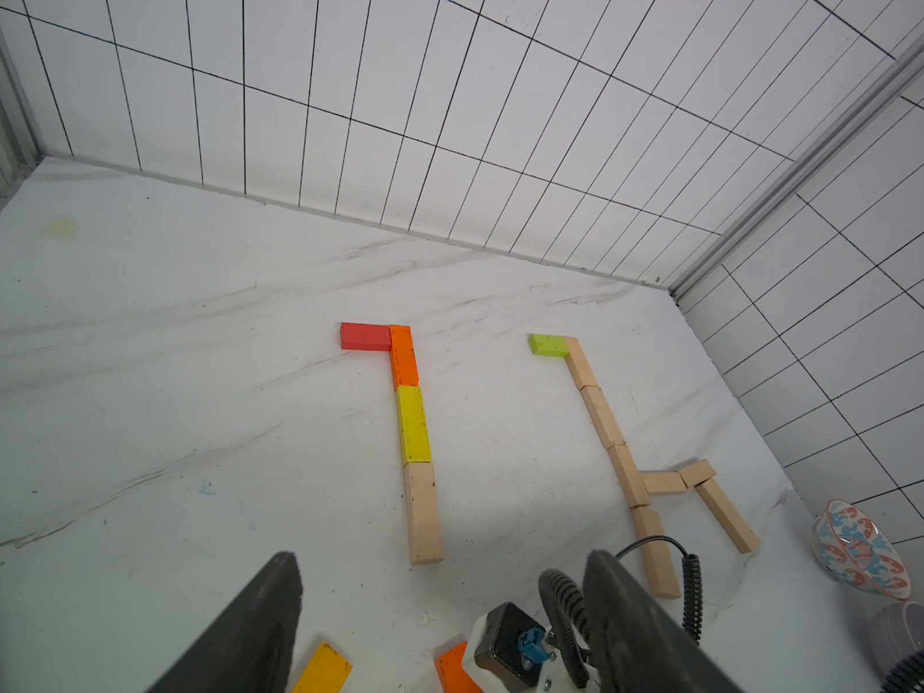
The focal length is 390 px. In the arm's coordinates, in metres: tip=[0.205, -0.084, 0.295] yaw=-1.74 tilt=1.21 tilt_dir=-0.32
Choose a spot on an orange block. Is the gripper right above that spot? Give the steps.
Orange block: at (446, 662)
Going straight down, the gripper lands at: (294, 664)
Gap right in the picture ≈ 0.118 m
Gap up in the picture ≈ 0.002 m
Picture right, in the arm's axes = (cos(yaw), sin(yaw)) = (cos(-1.74), sin(-1.74)) = (-0.168, -0.986)
Picture up, in the arm's axes = (-sin(yaw), cos(yaw)) = (0.986, -0.168)
Move = gap right × picture right + gap up × picture up = 0.118 × (-0.168, -0.986) + 0.002 × (0.986, -0.168) = (-0.018, -0.117) m
New position = tip + move = (0.205, -0.084) + (-0.018, -0.117) = (0.187, -0.201) m
Length of the move = √((-0.018)² + (-0.117)²) = 0.118 m
Lined up (within 0.02 m)? 0.118 ≥ 0.02, so no
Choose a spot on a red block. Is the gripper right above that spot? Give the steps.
Red block: at (365, 338)
Going straight down, the gripper lands at: (294, 664)
Gap right in the picture ≈ 0.017 m
Gap up in the picture ≈ 0.297 m
Picture right, in the arm's axes = (cos(yaw), sin(yaw)) = (cos(-1.74), sin(-1.74)) = (-0.168, -0.986)
Picture up, in the arm's axes = (-sin(yaw), cos(yaw)) = (0.986, -0.168)
Move = gap right × picture right + gap up × picture up = 0.017 × (-0.168, -0.986) + 0.297 × (0.986, -0.168) = (0.290, -0.067) m
New position = tip + move = (0.205, -0.084) + (0.290, -0.067) = (0.495, -0.151) m
Length of the move = √(0.290² + (-0.067)²) = 0.298 m
Lined up (within 0.02 m)? 0.298 ≥ 0.02, so no
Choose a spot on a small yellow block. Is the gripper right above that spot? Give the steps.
Small yellow block: at (408, 393)
Going straight down, the gripper lands at: (294, 664)
Gap right in the picture ≈ 0.075 m
Gap up in the picture ≈ 0.234 m
Picture right, in the arm's axes = (cos(yaw), sin(yaw)) = (cos(-1.74), sin(-1.74)) = (-0.168, -0.986)
Picture up, in the arm's axes = (-sin(yaw), cos(yaw)) = (0.986, -0.168)
Move = gap right × picture right + gap up × picture up = 0.075 × (-0.168, -0.986) + 0.234 × (0.986, -0.168) = (0.218, -0.113) m
New position = tip + move = (0.205, -0.084) + (0.218, -0.113) = (0.423, -0.197) m
Length of the move = √(0.218² + (-0.113)²) = 0.246 m
Lined up (within 0.02 m)? 0.246 ≥ 0.02, so no
